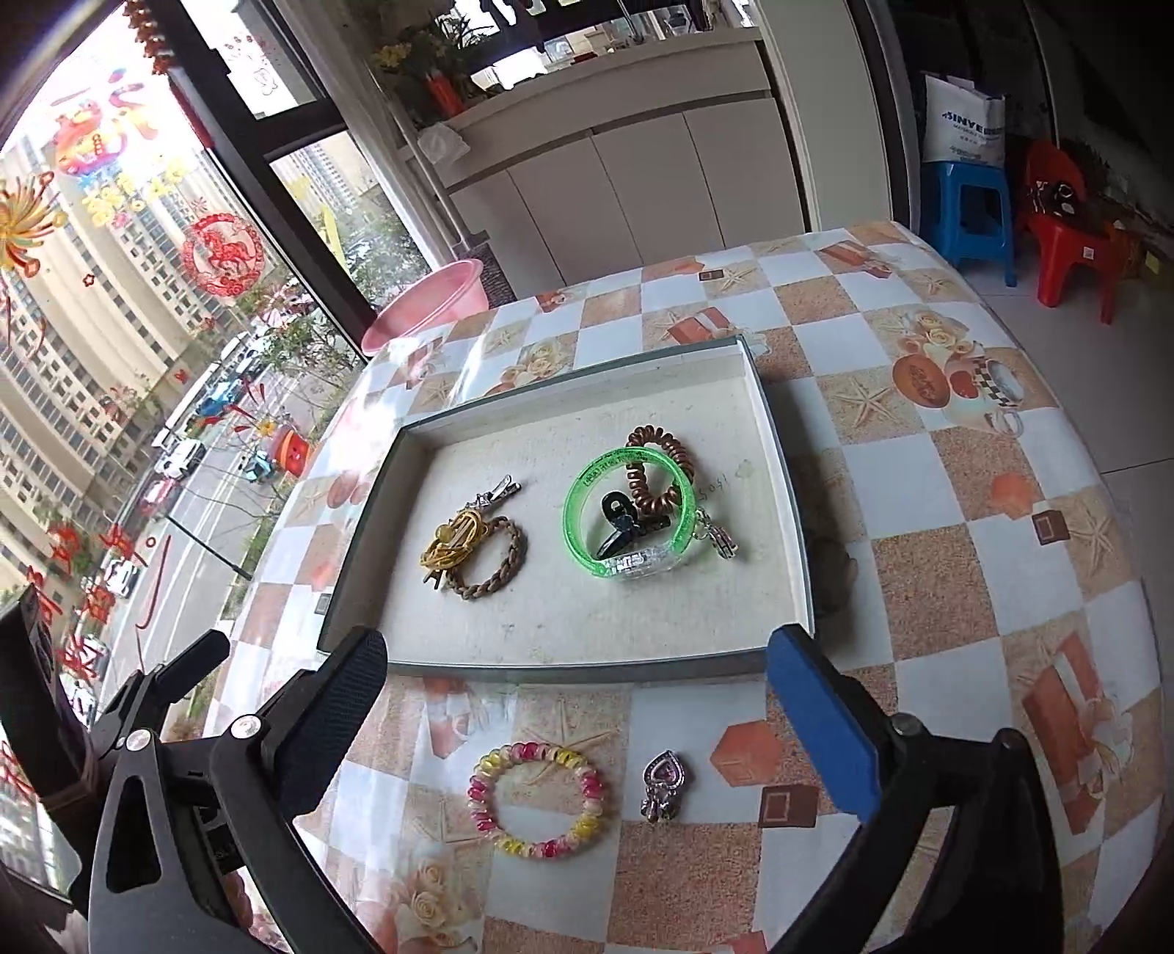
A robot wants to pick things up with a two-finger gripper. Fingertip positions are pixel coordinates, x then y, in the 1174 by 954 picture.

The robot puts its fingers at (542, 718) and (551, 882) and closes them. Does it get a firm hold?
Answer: Yes

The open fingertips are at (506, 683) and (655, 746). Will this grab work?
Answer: No

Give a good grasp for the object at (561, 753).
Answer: [[465, 773], [616, 823]]

